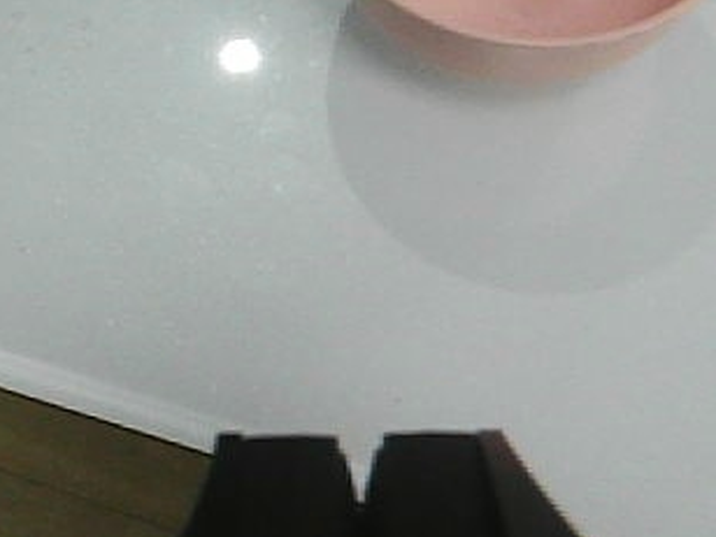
Q: Measure pixel (115, 370) to pixel (617, 12), straight line.
A) 936 mm
B) 430 mm
C) 2036 mm
D) 198 mm
A: D)
Q: is the camera less than 200 mm away from pixel (75, 96)
A) No
B) Yes
A: A)
Q: Please tell me the depth of pixel (405, 105) as seen from the camera.
A) 230 mm
B) 630 mm
C) 381 mm
A: C)
Q: What distance separates pixel (115, 370) from the camera?
A) 557 mm
B) 338 mm
A: B)
Q: Report the depth value at pixel (410, 198).
A) 657 mm
B) 366 mm
C) 1179 mm
D) 2116 mm
A: B)
Q: Compute the depth of pixel (389, 166) in camera coordinates.
A) 370 mm
B) 225 mm
A: A)
